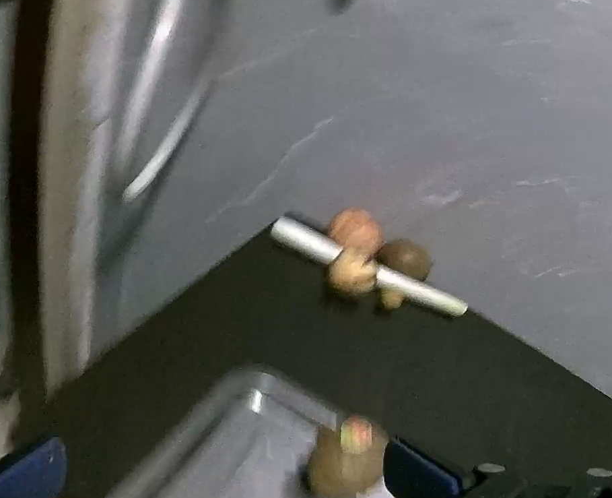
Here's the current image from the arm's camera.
depth from camera for the point at 566,11
Report lengths in cm. 44.4
If I'm looking through this camera, how far away is the point at 386,53 (cm)? 54.2
So how far away from us is the point at 477,482 in this picture (cm)? 10.0
Distance between the point at 167,368 and the point at 386,53 please
Report lengths in cm. 41.3
is the point at 358,449 more distant from the lens than the point at 167,368
Yes or no? No
